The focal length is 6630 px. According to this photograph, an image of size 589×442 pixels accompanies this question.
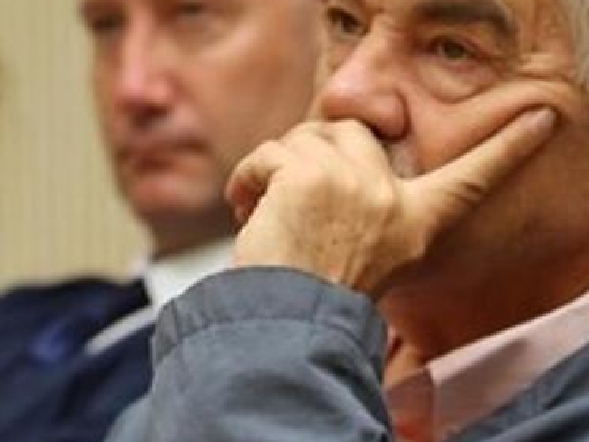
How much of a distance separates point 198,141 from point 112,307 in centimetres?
26

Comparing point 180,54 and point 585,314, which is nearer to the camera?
point 585,314

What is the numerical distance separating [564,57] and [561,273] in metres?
0.17

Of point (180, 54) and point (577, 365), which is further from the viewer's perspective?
point (180, 54)

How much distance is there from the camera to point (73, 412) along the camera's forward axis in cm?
561

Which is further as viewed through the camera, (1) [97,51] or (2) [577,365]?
(1) [97,51]

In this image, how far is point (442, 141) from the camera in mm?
4070

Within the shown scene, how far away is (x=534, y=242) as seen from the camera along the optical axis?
4158 mm

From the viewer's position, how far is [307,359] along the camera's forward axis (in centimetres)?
365

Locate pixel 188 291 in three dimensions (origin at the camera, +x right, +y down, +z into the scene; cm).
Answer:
(-6, 4, 376)

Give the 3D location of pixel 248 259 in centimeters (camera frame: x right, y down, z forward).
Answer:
(-3, 2, 378)

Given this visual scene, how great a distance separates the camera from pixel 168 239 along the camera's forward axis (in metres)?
6.13

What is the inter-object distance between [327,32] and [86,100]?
13.5 ft

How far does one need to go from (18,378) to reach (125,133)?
1.23ft

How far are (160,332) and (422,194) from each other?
0.84ft

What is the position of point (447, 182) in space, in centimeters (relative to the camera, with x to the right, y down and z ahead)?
(9, -2, 399)

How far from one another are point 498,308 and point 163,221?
187 centimetres

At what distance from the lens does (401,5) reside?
13.4 ft

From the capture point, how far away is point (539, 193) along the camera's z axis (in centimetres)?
413

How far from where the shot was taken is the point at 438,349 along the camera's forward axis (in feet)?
14.1

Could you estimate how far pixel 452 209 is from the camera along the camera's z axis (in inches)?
157
